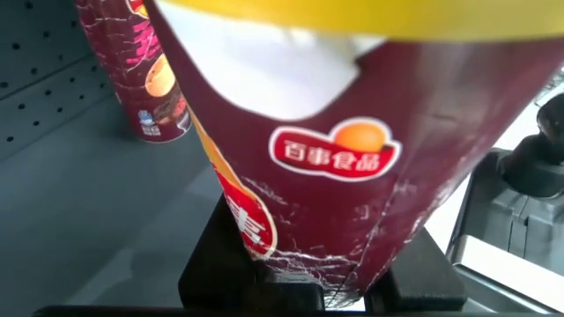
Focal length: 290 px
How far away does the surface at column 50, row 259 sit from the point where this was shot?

23.5 centimeters.

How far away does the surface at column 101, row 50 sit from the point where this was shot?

22.1 centimeters.

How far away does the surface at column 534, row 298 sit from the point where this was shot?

34.3 centimeters.

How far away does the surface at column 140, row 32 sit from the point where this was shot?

21.1 centimeters.

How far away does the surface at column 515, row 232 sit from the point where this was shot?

39.9 centimeters.

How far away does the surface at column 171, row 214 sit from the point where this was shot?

27.4 centimeters.

